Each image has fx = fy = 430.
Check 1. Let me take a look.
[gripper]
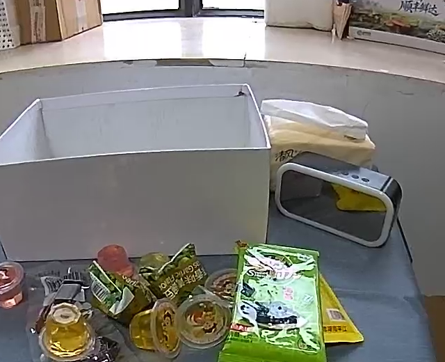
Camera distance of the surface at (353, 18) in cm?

87.5cm

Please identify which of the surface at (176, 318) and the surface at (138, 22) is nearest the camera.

the surface at (176, 318)

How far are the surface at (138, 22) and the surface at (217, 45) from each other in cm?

41.7cm

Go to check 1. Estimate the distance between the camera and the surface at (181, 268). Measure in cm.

35.9cm

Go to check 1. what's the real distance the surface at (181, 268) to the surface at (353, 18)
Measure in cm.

75.3cm

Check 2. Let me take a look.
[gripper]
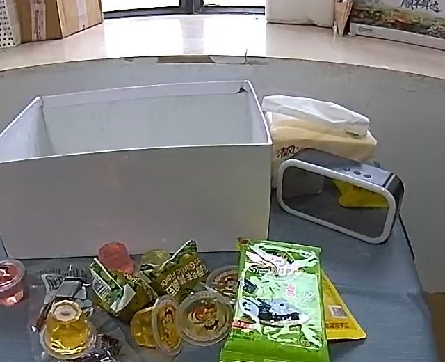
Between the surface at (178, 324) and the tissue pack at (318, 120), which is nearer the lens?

the surface at (178, 324)

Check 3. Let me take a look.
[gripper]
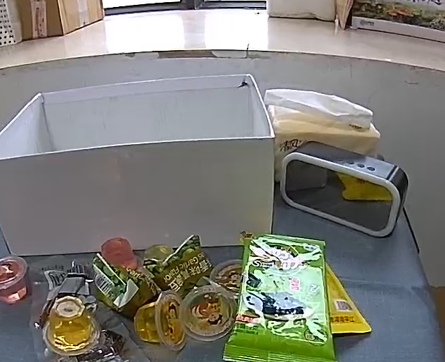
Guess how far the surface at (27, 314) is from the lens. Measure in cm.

35.1cm

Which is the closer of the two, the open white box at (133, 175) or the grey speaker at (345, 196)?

the open white box

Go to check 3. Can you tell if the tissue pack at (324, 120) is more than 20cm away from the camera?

yes

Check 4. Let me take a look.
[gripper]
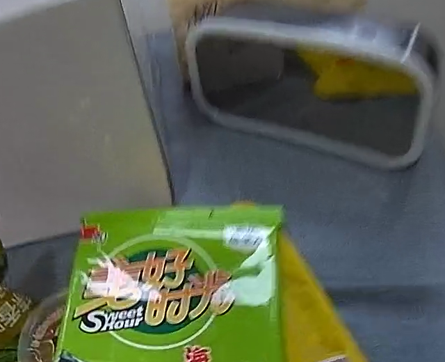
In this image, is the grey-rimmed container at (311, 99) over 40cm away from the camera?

no

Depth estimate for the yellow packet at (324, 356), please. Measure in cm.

14.1cm

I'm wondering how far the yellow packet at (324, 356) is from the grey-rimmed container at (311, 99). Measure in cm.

17.7cm

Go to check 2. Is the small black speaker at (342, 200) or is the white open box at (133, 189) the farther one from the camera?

the small black speaker

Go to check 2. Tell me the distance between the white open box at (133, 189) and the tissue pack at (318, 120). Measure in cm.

23.5cm

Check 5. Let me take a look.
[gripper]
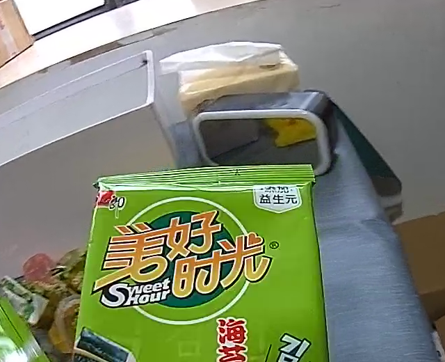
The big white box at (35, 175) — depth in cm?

34.8cm

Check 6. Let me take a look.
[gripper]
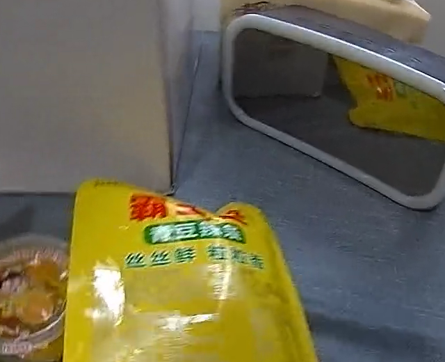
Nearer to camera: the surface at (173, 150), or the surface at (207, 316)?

the surface at (207, 316)

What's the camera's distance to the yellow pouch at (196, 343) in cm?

11.8cm

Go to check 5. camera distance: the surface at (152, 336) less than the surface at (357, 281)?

yes

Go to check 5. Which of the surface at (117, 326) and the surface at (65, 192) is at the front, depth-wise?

the surface at (117, 326)

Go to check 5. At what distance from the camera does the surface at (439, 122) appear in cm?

67.5cm

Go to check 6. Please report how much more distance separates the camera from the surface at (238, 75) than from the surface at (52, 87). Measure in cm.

7.4cm

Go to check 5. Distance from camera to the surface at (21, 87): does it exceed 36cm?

yes

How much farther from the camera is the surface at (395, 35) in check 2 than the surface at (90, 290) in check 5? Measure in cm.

76.7cm

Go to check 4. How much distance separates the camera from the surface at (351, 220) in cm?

20.1cm

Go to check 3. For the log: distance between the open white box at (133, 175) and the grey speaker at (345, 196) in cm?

26.6cm

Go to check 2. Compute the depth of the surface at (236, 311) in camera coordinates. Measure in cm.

29.9cm

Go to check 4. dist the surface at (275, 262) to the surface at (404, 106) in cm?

16.3cm

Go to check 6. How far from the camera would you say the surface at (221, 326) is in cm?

12.4cm

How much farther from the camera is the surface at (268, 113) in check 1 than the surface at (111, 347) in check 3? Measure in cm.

19.0cm

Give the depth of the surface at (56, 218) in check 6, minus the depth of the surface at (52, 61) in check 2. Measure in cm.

-51.6cm

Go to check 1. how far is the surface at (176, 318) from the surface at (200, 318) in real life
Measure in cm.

1.9cm

